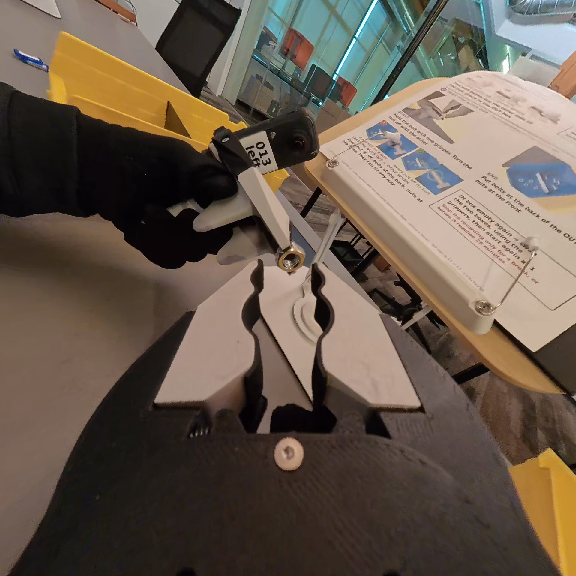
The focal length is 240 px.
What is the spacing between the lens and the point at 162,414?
0.060 meters

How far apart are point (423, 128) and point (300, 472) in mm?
355

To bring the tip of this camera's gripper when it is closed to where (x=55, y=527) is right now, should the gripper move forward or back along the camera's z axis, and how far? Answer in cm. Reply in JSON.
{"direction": "back", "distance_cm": 11.0}

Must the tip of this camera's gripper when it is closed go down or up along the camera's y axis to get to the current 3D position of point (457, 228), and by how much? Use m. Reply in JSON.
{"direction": "up", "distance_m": 0.040}

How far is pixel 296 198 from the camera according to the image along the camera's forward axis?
2885 mm

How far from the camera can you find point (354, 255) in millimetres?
2290

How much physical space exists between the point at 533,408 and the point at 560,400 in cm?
112.4

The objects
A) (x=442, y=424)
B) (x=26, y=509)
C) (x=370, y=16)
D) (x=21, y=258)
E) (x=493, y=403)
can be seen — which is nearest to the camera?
(x=442, y=424)

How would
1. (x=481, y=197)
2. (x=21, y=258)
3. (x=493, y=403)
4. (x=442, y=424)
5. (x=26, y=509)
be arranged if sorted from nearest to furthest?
(x=442, y=424)
(x=26, y=509)
(x=21, y=258)
(x=481, y=197)
(x=493, y=403)

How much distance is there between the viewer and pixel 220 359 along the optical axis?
0.075m

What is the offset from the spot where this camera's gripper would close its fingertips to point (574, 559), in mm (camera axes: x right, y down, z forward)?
(217, 220, 31)

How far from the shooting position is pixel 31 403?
0.152 m

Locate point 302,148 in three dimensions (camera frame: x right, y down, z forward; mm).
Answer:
(14, -141, 244)

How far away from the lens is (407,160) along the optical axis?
0.865 ft

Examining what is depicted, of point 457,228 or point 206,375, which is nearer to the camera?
point 206,375

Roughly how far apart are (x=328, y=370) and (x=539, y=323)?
0.199 m

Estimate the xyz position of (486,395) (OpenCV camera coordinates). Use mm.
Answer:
(1689, 914, 2054)

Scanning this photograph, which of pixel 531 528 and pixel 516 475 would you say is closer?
pixel 531 528

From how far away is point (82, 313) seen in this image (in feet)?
0.663

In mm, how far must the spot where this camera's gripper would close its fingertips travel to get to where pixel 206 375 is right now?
95

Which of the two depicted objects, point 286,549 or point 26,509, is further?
point 26,509

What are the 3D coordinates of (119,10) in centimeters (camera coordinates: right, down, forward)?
(-82.5, -136.4, 118.6)

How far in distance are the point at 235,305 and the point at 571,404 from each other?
494.6 cm

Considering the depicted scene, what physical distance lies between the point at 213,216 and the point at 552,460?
0.388 m

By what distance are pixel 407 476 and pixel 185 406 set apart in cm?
5.2

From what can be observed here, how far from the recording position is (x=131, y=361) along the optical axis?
0.197 metres

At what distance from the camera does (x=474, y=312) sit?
0.174 meters
